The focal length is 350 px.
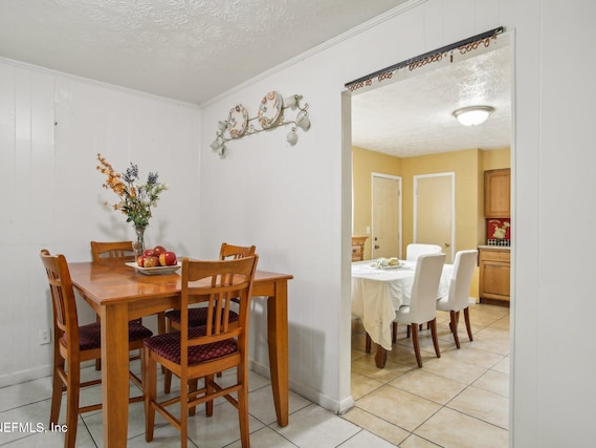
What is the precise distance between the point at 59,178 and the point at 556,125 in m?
3.24

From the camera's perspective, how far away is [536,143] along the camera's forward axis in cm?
150

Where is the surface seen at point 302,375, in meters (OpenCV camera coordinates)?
(0.03, 1.06, 2.48)

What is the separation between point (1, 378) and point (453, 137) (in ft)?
17.8

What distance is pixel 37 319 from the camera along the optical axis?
105 inches

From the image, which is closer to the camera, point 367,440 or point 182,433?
point 182,433

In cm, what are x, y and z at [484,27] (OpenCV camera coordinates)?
(85, -90, 164)

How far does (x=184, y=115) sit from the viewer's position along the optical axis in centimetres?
350

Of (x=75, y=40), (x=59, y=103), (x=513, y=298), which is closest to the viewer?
(x=513, y=298)

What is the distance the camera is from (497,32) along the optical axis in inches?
62.0

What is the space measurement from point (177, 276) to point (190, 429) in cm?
88

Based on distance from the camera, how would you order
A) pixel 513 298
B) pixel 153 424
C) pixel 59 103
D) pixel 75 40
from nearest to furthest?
1. pixel 513 298
2. pixel 153 424
3. pixel 75 40
4. pixel 59 103

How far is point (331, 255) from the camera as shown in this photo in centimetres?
230

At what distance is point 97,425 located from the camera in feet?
6.67

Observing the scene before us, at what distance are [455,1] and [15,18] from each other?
2.42 meters

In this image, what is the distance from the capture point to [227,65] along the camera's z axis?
2.65 m

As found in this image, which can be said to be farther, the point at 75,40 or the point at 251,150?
the point at 251,150

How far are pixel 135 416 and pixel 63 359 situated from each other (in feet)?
1.87

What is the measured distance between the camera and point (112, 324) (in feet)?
4.97

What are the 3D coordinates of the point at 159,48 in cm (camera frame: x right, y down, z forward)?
(-94, -119, 237)

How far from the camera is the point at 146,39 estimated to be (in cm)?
223

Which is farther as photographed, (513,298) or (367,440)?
(367,440)

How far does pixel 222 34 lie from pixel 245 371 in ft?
6.58
